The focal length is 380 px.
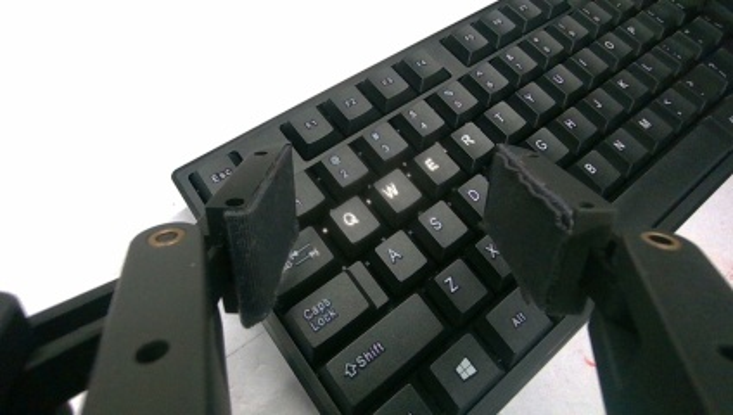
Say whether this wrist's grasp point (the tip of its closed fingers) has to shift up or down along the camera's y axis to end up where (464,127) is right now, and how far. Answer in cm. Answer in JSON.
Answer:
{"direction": "up", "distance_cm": 2.7}

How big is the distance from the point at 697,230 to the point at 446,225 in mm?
117

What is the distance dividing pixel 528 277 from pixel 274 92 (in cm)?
13.7

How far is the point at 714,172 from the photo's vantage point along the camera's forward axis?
0.505 feet

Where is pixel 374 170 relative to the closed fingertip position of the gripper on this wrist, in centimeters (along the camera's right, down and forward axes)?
(-0.2, -0.9, 3.2)

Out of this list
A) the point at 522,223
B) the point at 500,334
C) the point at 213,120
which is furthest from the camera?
the point at 213,120

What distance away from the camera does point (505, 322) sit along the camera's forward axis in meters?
0.118

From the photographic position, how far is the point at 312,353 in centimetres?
11.0

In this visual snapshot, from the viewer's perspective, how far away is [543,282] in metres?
0.078

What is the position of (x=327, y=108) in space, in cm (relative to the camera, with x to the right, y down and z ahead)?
(-1.5, -3.9, 14.9)

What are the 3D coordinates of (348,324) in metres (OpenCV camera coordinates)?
(-0.006, 0.035, 0.113)

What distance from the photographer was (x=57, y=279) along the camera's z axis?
0.430 feet

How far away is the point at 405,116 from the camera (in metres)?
0.146

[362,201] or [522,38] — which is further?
[522,38]

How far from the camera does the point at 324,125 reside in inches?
5.59

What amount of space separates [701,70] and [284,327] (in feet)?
0.705

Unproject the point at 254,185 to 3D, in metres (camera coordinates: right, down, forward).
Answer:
(-0.025, -0.005, 0.083)

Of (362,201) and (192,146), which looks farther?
(192,146)

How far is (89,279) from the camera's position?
0.132 m

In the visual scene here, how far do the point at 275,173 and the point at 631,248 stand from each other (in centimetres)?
7.5

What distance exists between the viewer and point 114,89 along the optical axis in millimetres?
167

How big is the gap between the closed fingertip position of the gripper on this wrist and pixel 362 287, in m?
0.033

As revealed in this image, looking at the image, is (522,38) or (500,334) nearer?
(500,334)

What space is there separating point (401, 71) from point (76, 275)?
14.7cm

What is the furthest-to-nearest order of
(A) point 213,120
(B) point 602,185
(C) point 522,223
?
(A) point 213,120
(B) point 602,185
(C) point 522,223

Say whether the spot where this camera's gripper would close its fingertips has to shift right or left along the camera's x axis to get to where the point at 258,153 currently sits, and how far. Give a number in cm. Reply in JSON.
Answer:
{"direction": "left", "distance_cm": 3.4}

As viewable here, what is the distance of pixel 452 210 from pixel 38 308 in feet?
0.480
